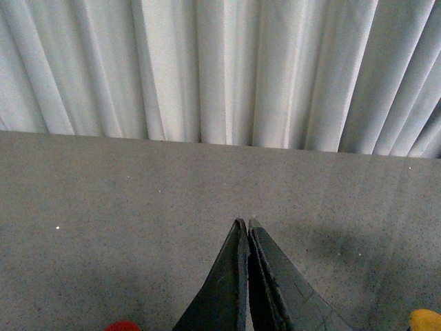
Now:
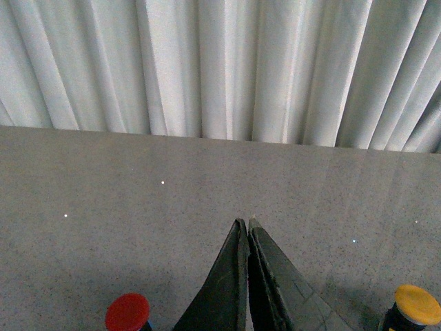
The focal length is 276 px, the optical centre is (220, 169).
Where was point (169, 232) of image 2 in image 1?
[165, 245]
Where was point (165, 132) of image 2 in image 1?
[163, 137]
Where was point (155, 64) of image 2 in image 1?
[152, 67]
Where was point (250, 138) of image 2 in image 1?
[250, 144]
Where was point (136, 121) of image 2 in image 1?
[132, 125]
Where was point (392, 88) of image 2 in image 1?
[398, 92]
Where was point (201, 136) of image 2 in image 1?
[200, 141]
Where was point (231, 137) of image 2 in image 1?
[230, 142]
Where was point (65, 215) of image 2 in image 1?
[57, 227]
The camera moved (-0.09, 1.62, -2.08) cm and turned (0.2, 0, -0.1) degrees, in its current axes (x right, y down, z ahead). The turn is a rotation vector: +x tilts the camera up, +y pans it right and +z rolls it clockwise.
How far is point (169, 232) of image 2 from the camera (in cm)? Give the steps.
In image 1: (165, 245)
Lens distortion: small
Without the rotation = (165, 245) rotated by (-0.2, 0, 0.1) degrees = (165, 246)
Parallax in y = 246 − 232 = 14 px
Pixels from centre = 246 − 169 = 77 px
Depth = (focal length × move down − pixels from centre × move ahead) ÷ parallax = (276 × 1.62 − 77 × (-2.08)) ÷ 14 = (447.12 − (-160.16)) ÷ 14 = 607.28 ÷ 14 = 43.4 cm
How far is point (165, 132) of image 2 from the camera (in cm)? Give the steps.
In image 1: (163, 137)
Lens distortion: small
Without the rotation = (163, 137) rotated by (-0.2, 0, 0.1) degrees = (163, 138)
Parallax in y = 138 − 132 = 6 px, too small to triangulate
Depth by eye ≈ 69.8 cm
